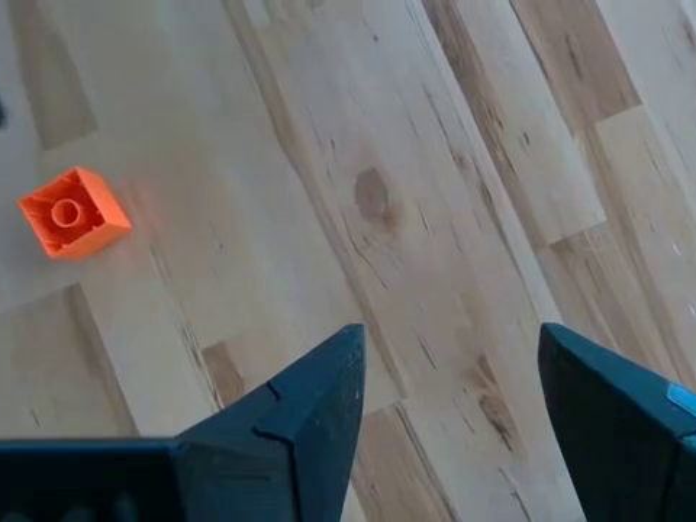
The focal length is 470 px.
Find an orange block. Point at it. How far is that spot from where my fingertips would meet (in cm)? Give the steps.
Where the fingertips would meet: at (458, 343), depth ≈ 10.9 cm
Orange block: at (74, 212), depth ≈ 22.7 cm
Ahead = object depth − fingertip depth = 22.7 − 10.9 = 11.8 cm
Right of the fingertips ≈ -17.5 cm
Down from the fingertips ≈ -4.3 cm
Straight-line distance = √(ahead² + right² + down²) = √(11.8² + (-17.5)² + (-4.3)²) = 21.5 cm
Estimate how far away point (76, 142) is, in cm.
24.5
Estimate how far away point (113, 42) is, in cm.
24.9
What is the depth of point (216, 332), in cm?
24.1
